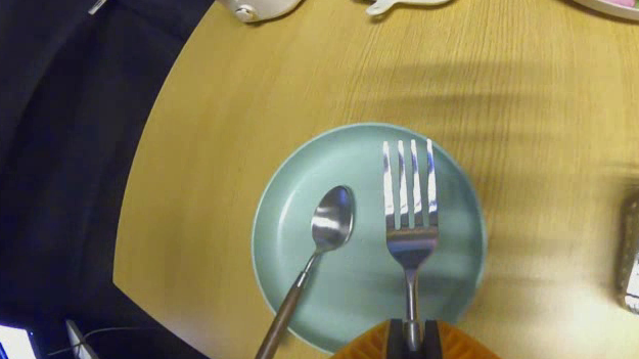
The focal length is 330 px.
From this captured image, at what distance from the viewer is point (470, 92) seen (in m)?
0.266

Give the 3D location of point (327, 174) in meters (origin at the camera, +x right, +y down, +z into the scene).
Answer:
(0.007, -0.005, 0.306)

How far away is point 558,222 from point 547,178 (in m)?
0.041

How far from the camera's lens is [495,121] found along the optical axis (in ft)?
0.809

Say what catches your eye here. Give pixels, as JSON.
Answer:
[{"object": "fork", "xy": [410, 207]}]

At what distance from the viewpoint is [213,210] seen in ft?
1.296

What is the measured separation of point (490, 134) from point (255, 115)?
10.79 inches

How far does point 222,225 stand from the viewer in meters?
0.379

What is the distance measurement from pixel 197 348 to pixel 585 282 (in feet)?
1.412

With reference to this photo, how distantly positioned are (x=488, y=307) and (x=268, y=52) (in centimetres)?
43.5

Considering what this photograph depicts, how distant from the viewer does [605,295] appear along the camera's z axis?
0.524 ft

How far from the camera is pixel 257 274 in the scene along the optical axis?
29.8 centimetres

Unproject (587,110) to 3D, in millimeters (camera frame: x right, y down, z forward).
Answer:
(212, -70, 204)

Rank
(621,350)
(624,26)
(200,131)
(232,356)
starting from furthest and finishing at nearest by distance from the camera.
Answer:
(200,131) > (232,356) > (624,26) > (621,350)

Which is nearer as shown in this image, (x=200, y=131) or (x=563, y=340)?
(x=563, y=340)

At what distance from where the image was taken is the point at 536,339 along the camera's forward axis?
179 millimetres

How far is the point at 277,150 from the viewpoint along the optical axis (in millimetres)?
364

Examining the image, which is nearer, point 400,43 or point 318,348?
point 318,348
